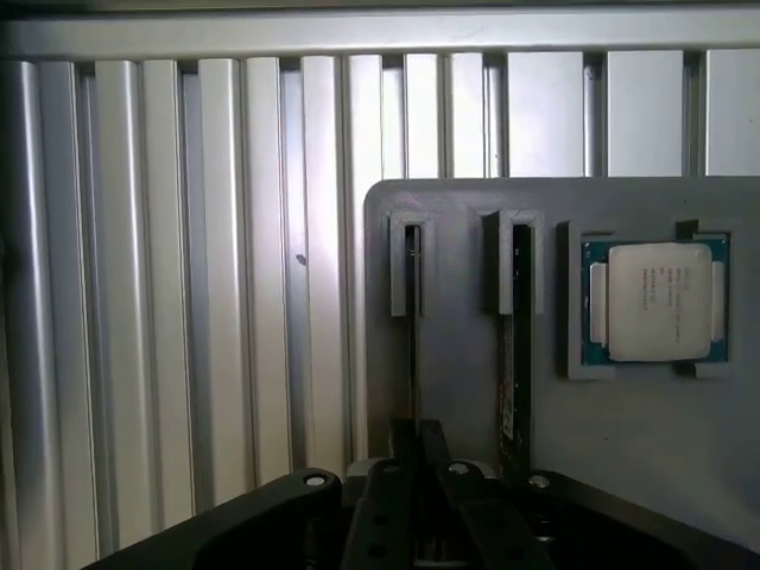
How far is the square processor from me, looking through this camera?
0.163 m

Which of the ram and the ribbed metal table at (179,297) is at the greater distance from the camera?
the ribbed metal table

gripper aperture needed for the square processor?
0.051 m

